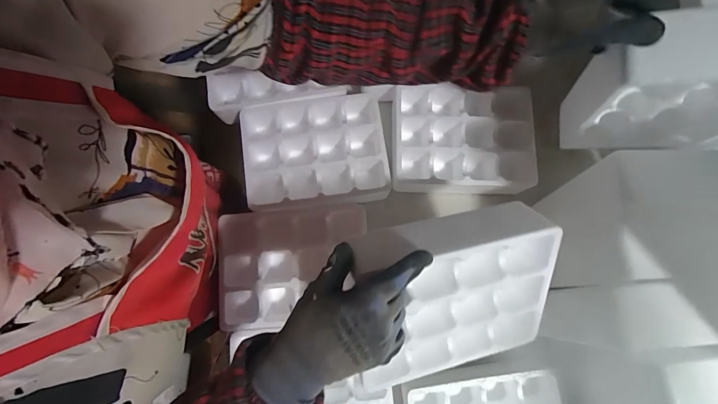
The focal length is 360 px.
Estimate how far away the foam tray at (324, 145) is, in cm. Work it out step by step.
Opposite edges: (242, 159), (385, 145)
Real span ≈ 25.6 cm
Span in the image = √((385 − 242)² + (159 − 145)²) = 144 px
Distance from the camera = focal length × real span / span in the image = 360 × 25.6 / 144 = 64.0 cm
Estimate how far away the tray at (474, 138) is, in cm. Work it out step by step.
Opposite edges: (392, 138), (534, 138)
Real span ≈ 26.0 cm
Span in the image = 534 − 392 = 142 px
Distance from the camera = focal length × real span / span in the image = 360 × 26.0 / 142 = 65.9 cm
